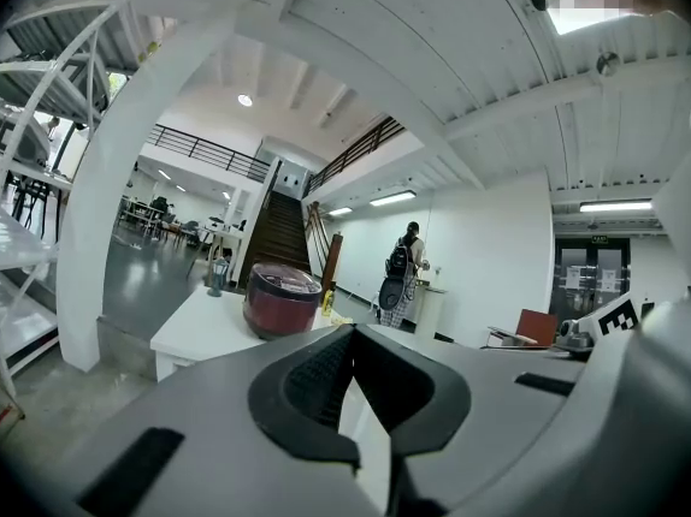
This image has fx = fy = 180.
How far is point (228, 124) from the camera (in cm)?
545.1
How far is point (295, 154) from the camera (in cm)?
740.8
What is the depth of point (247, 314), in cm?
52.0
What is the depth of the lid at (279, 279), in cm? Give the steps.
True size ~ 23.6 cm
Endpoints: (252, 272), (320, 291)
Apparent size = sqrt((320 - 252)**2 + (291 - 272)**2) = 71 px
Distance from the camera = focal length * true size / apparent size = 180 * 23.6 / 71 = 59.8 cm
